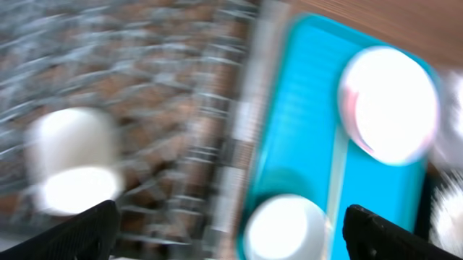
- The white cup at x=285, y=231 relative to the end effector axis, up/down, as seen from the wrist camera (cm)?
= 22.4 down
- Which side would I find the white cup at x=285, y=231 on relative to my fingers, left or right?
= right
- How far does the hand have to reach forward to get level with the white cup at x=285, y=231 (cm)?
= 18.3
